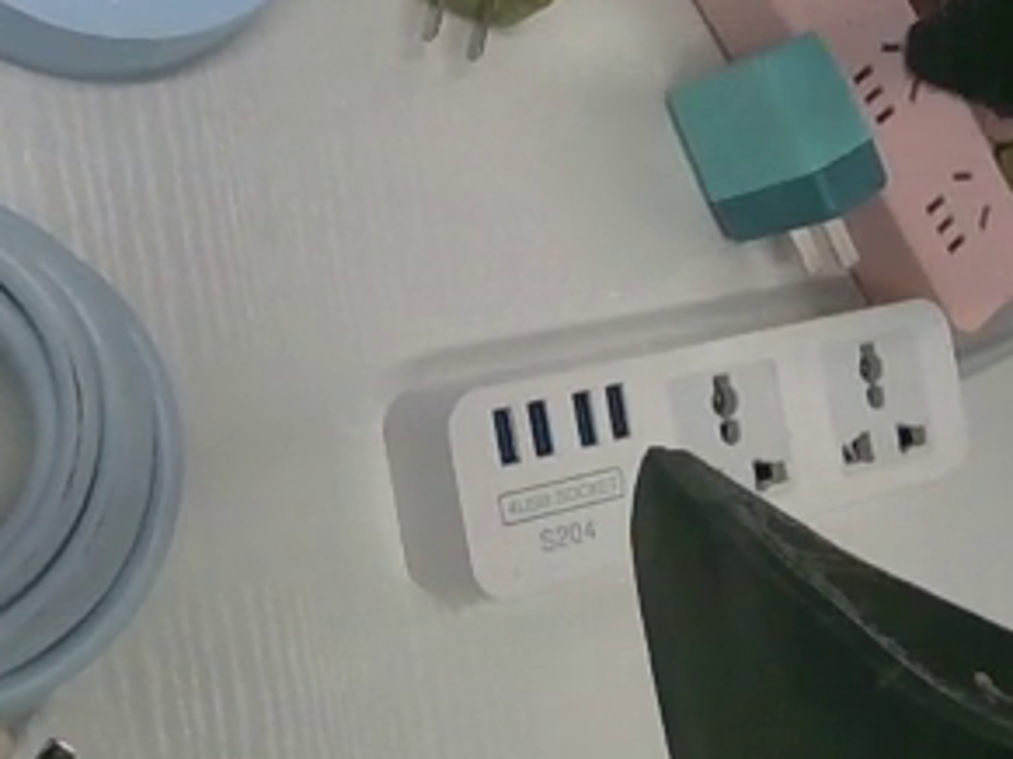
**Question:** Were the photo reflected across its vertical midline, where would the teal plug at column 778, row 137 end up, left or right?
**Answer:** left

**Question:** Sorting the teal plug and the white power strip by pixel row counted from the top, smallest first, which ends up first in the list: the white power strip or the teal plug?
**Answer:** the teal plug

